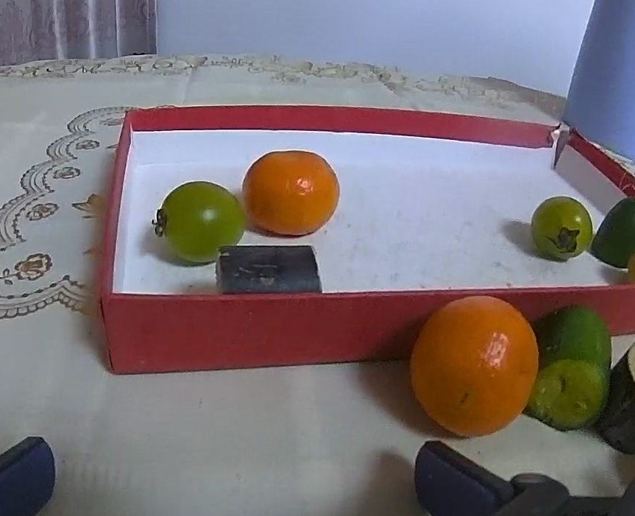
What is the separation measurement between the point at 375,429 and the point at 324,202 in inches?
4.58

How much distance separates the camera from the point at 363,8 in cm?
109.9

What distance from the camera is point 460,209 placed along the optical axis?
1.021ft

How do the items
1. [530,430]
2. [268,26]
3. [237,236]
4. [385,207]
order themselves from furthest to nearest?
[268,26]
[385,207]
[237,236]
[530,430]

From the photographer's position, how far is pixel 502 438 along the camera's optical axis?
169 millimetres

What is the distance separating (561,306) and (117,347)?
15.9 centimetres

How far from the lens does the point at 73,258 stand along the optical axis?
0.747ft

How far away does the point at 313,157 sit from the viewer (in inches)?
10.09

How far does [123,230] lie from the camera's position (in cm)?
23.1

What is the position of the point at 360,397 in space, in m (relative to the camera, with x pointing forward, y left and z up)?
(0.178, -0.015, -0.046)

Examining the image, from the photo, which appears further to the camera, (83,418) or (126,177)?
(126,177)

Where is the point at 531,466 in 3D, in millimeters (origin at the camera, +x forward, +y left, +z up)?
(160, -72, -65)

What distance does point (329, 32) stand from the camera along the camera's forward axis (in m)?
1.14

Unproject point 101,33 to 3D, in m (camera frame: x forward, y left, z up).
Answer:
(1.137, 0.483, 0.538)

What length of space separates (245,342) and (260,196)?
3.49 inches

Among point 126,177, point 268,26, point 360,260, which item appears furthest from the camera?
point 268,26

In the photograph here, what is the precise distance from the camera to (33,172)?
301 millimetres

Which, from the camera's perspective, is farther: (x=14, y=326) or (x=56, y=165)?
(x=56, y=165)

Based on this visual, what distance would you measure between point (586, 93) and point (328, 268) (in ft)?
1.47

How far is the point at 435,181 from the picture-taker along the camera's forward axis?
1.105ft

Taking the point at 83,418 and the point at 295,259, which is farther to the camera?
the point at 295,259

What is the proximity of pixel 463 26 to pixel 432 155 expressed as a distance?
85.6 cm

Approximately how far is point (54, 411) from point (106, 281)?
0.04 metres
